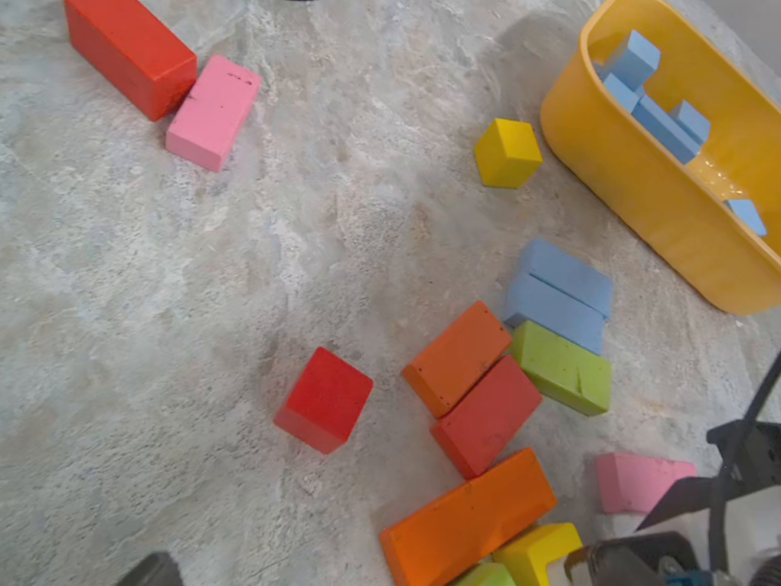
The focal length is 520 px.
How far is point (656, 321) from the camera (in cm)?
34.4
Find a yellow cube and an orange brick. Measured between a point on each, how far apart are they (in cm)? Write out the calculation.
Yellow cube: pixel (508, 156), depth ≈ 31.2 cm
Orange brick: pixel (483, 514), depth ≈ 23.2 cm
Difference across the image ≈ 17.0 cm
Depth difference = 31.2 - 23.2 = 8.0 cm
Distance = √(difference across the image² + depth difference²) = √(17.0² + 8.0²) = 18.8 cm
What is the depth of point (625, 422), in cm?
30.0
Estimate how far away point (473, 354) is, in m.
0.26
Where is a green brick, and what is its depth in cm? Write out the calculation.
Pixel: (570, 374)
Edge pixels: (512, 344), (610, 395)
Size in pixels = √((610 - 512)² + (395 - 344)²) = 110 px
True size ≈ 6.3 cm
Depth = focal length × true size / size in pixels = 520 × 6.3 / 110 = 29.8 cm
